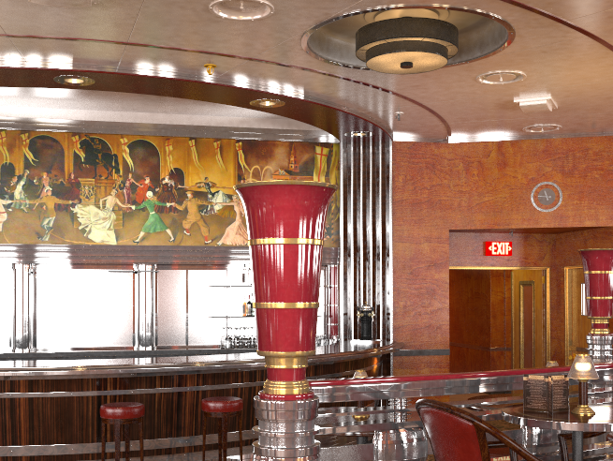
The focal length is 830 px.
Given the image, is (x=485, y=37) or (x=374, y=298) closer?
(x=485, y=37)

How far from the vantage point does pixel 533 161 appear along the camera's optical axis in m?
10.4

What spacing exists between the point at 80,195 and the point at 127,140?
2.87 ft

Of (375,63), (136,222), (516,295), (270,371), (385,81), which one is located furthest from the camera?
(516,295)

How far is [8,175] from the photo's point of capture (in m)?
9.74

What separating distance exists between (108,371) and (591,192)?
640 centimetres

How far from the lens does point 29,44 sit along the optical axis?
669 centimetres

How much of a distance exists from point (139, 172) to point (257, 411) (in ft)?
24.5

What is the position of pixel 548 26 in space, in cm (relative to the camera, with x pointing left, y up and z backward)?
(-180, 150, -626)

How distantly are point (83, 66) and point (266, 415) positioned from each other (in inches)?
200

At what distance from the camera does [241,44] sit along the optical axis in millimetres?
6690

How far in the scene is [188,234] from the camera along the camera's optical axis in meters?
10.1

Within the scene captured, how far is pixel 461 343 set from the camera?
568 inches

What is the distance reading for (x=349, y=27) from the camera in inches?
273

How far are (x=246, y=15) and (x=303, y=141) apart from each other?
450 centimetres

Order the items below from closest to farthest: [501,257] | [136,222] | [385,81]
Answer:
[385,81], [136,222], [501,257]

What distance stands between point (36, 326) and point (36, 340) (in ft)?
0.55

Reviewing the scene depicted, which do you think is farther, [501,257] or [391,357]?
[501,257]

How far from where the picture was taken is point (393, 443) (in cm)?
349

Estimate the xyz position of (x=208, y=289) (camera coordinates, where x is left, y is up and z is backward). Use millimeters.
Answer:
(1228, -745, -10354)

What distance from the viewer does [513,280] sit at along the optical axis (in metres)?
12.2

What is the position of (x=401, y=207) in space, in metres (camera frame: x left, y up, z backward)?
(-1.20, 0.28, -10.49)

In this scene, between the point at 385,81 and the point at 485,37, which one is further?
the point at 385,81
